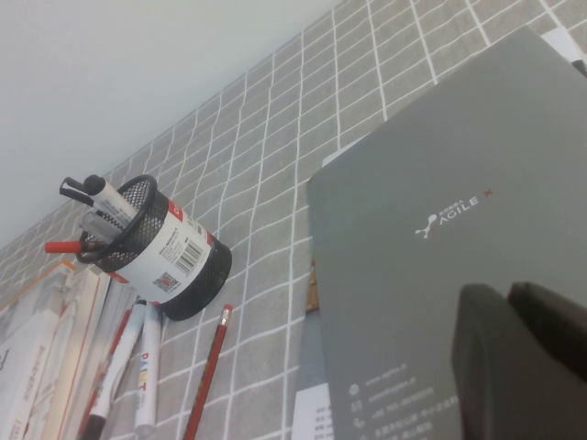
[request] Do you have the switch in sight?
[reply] no
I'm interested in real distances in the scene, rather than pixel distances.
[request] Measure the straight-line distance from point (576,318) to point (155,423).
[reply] roughly 37.4 cm
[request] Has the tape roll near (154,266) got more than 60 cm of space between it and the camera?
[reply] I can't spot any tape roll.
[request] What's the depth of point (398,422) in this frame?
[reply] Depth: 27.6 cm.
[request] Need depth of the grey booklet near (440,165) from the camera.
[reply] Looks like 37.7 cm.
